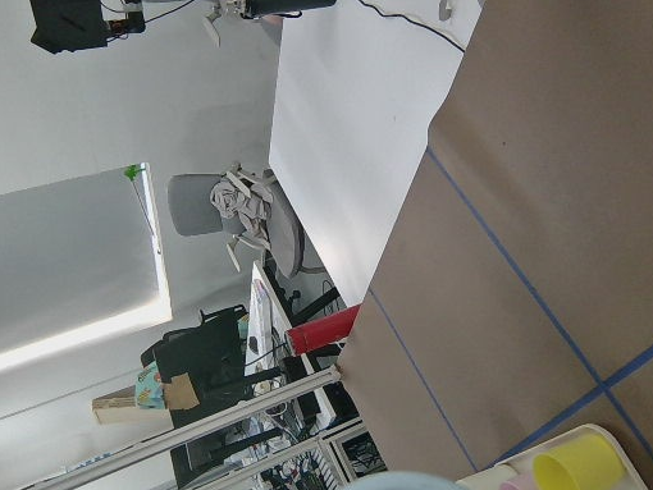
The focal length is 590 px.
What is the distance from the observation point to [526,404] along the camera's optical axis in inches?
32.28

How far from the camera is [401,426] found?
1.239 metres

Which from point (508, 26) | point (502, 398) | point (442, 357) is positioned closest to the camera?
point (508, 26)

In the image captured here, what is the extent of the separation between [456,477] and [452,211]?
53.3 cm

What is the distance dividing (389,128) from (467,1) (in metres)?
0.331

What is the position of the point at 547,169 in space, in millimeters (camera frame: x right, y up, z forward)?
(248, 85, 658)

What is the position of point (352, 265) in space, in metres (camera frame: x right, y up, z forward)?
(0.066, -0.051, 1.478)

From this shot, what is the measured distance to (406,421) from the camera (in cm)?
120.3

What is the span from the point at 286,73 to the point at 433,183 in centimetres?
78.1

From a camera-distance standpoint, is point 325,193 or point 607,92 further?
point 325,193

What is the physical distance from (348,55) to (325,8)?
12.0cm

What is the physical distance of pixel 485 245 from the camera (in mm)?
798

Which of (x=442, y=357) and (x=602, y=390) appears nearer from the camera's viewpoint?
(x=602, y=390)

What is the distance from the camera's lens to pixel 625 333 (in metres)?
0.623

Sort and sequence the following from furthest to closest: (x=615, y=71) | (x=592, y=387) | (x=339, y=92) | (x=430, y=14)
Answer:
(x=339, y=92) → (x=430, y=14) → (x=592, y=387) → (x=615, y=71)

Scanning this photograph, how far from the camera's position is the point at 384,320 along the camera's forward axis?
1162mm

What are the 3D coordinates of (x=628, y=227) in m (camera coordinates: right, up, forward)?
(0.301, 0.018, 0.581)

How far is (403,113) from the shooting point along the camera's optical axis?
3.535 feet

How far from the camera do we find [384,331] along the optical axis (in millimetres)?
1178

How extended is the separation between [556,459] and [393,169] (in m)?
0.654

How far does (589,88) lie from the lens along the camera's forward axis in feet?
1.889

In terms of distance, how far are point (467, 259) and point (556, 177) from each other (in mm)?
227

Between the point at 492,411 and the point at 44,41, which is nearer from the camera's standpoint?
the point at 492,411
